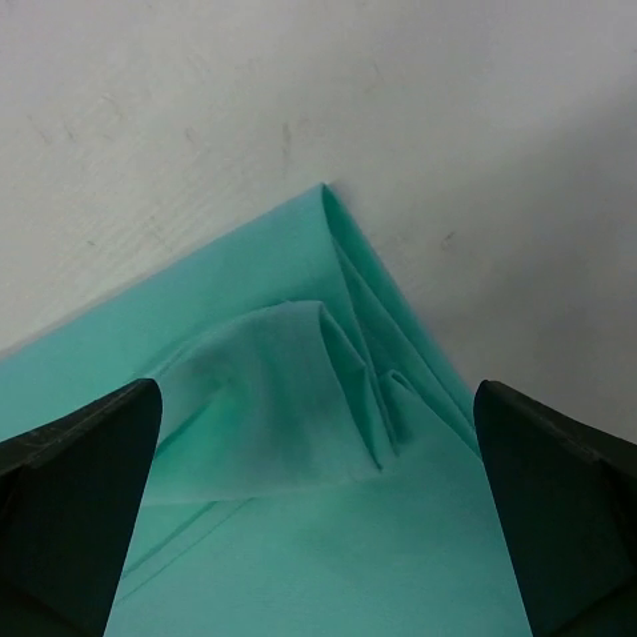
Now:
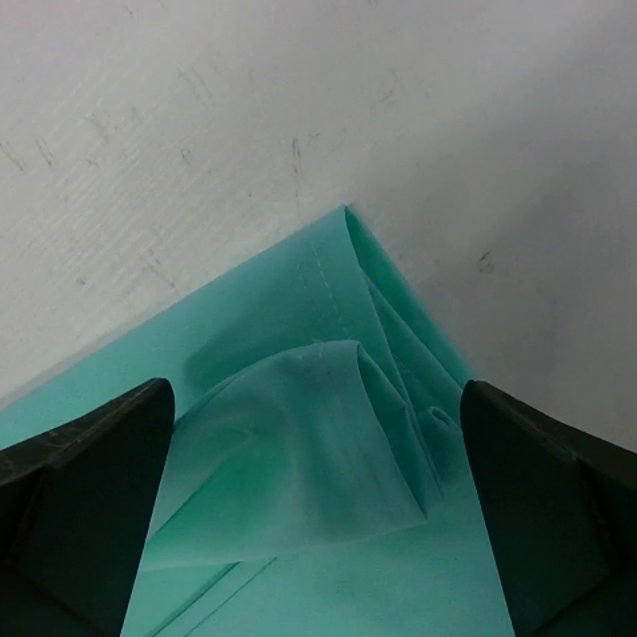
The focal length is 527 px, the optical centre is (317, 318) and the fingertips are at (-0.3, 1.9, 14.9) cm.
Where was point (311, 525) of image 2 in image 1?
[275, 471]
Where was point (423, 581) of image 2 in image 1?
[382, 532]
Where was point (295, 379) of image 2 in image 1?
[265, 336]
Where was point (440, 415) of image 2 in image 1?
[399, 378]
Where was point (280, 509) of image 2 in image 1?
[248, 456]
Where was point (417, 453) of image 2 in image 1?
[373, 411]
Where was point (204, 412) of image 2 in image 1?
[185, 363]
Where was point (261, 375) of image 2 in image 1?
[237, 331]
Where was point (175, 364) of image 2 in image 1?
[165, 321]
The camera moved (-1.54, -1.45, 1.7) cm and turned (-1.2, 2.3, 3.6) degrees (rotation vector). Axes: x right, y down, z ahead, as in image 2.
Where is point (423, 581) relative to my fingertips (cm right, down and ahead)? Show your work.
Same point in image 1: (382, 532)
Lens distortion: small
With the camera's turn undone = (382, 532) rotated by (1.2, -2.3, -3.6) degrees = (373, 515)
Shift in y = 515 - 581 = -66 px
Pixels from centre = 515 - 318 = 197 px
Depth = (focal length * move down - pixels from centre * move ahead) / shift = (527 * (-1.45) - 197 * 1.7) / (-66) = (-764.15 - 334.9) / (-66) = -1099.05 / (-66) = 16.7 cm
Right of the camera = (x - centre x) * depth / focal length = (423 - 317) * 16.7 / 527 = 3.4 cm
Down from the camera = (y - centre y) * depth / focal length = (581 - 318) * 16.7 / 527 = 8.3 cm
From the fingertips = (right, down, depth) - fingertips = (3.4, 8.3, 16.7) - (-0.3, 1.9, 14.9) = (3.7, 6.4, 1.8) cm
Between the fingers? no
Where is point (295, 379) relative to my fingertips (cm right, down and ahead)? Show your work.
Same point in image 1: (265, 336)
Lens distortion: small
With the camera's turn undone = (265, 336) rotated by (1.2, -2.3, -3.6) degrees = (244, 329)
Shift in x = 244 - 295 = -51 px
Pixels from centre = 244 - 317 = -73 px
Depth = (focal length * move right - pixels from centre * move ahead) / shift = (527 * (-1.54) - (-73) * 1.7) / (-51) = (-811.58 - (-124.1)) / (-51) = -687.48 / (-51) = 13.5 cm
Right of the camera = (x - centre x) * depth / focal length = (295 - 317) * 13.5 / 527 = -0.6 cm
Down from the camera = (y - centre y) * depth / focal length = (379 - 318) * 13.5 / 527 = 1.6 cm
From the fingertips = (right, down, depth) - fingertips = (-0.6, 1.6, 13.5) - (-0.3, 1.9, 14.9) = (-0.3, -0.3, -1.4) cm
Between the fingers? maybe
